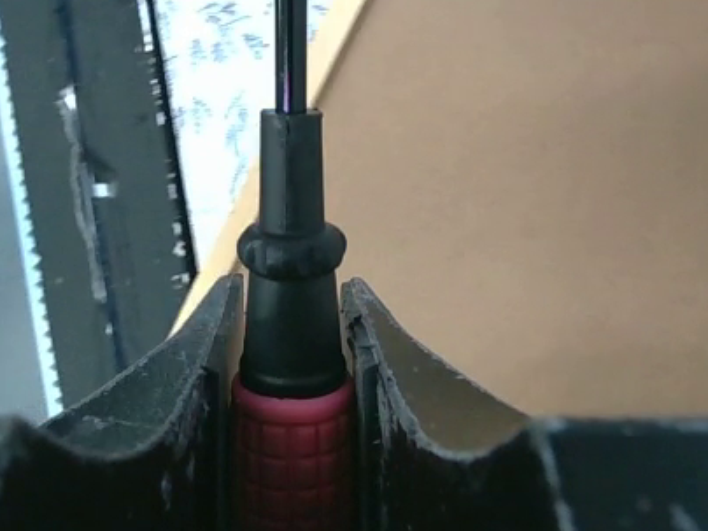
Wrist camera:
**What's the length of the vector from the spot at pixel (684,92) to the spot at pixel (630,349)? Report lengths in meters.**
Looks like 0.106 m.

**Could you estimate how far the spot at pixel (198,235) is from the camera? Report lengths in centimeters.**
37.9 cm from the camera.

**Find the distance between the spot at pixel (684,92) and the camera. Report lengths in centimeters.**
It's 27.3 cm away.

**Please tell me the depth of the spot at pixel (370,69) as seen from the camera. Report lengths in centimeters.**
Around 31.9 cm.

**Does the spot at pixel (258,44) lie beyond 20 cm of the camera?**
Yes

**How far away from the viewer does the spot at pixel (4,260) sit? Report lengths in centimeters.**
Looks like 43.6 cm.

